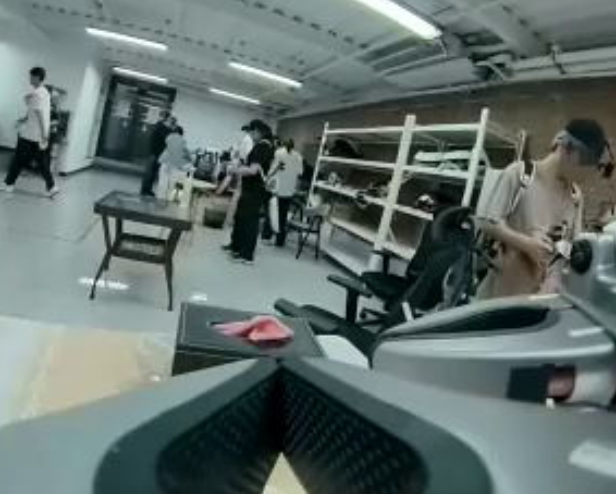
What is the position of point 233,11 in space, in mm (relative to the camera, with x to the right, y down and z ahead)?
(-786, -2634, 3075)

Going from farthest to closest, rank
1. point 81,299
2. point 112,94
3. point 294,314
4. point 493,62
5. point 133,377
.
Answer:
point 112,94
point 493,62
point 81,299
point 294,314
point 133,377

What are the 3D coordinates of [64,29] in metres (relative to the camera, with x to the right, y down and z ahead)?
(-3.766, -3.337, 3.625)

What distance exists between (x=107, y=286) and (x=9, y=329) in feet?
6.595

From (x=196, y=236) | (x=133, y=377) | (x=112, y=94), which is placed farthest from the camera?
(x=112, y=94)

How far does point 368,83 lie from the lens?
4474 mm

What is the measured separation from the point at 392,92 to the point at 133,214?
390.7 cm

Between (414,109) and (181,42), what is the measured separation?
361.0 cm

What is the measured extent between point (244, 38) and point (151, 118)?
211.2 centimetres

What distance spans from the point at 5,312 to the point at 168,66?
14.603 ft

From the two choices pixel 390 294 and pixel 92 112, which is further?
pixel 92 112

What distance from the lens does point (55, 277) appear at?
1956mm

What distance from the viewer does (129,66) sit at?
426.9cm

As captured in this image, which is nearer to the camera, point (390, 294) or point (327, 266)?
point (390, 294)

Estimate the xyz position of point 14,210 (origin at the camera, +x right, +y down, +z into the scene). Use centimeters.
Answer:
(-313.4, -31.1, 273.1)

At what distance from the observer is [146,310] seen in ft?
6.661

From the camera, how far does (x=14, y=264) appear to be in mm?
1865

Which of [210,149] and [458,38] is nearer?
[458,38]

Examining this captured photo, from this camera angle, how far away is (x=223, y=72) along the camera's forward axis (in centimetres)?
460.1

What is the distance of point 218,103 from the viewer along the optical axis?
4749 mm

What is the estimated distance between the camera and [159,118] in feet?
16.078

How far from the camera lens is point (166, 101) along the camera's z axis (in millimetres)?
4867

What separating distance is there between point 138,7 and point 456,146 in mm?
4399
